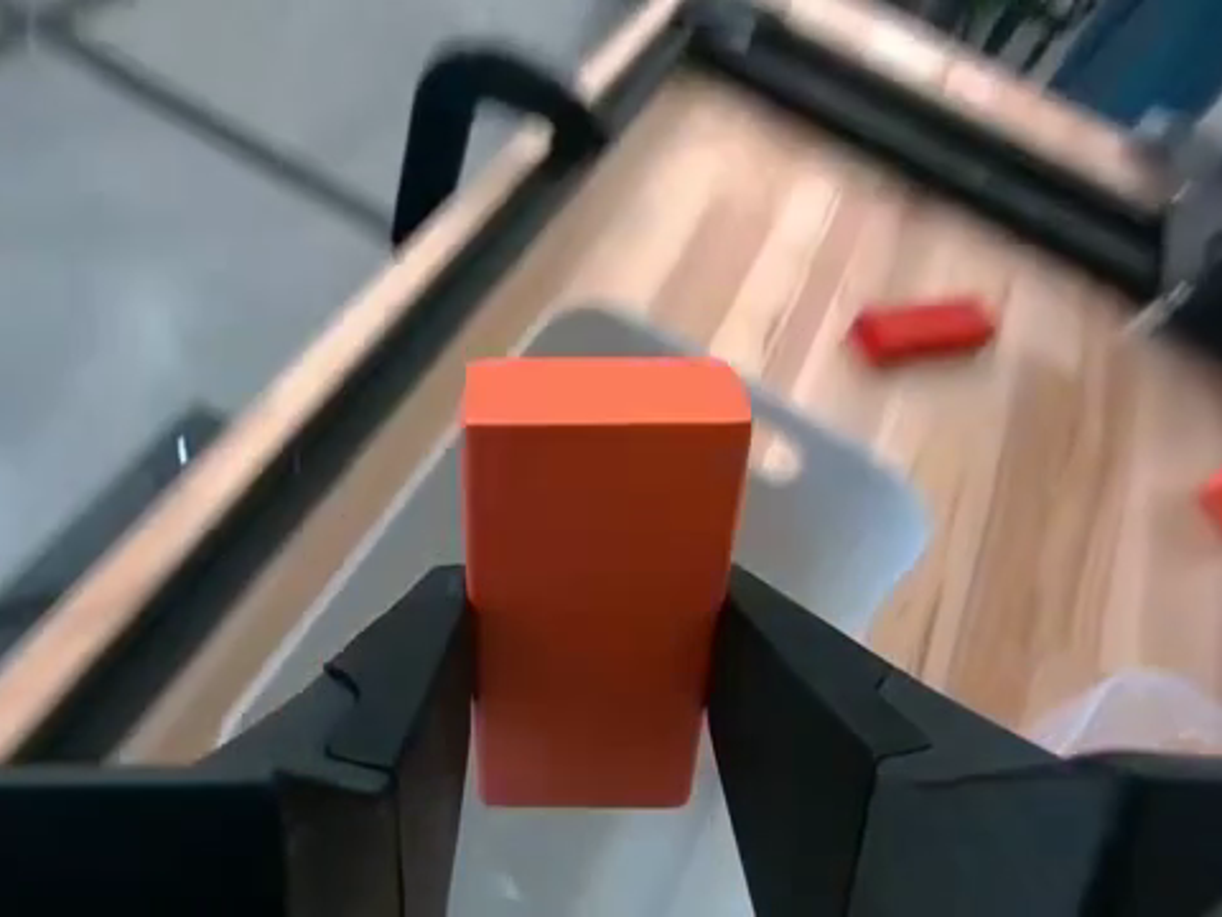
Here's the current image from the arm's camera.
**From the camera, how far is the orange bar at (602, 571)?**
I'd say 3.5 in.

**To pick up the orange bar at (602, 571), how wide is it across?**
My estimate is 1.1 in.

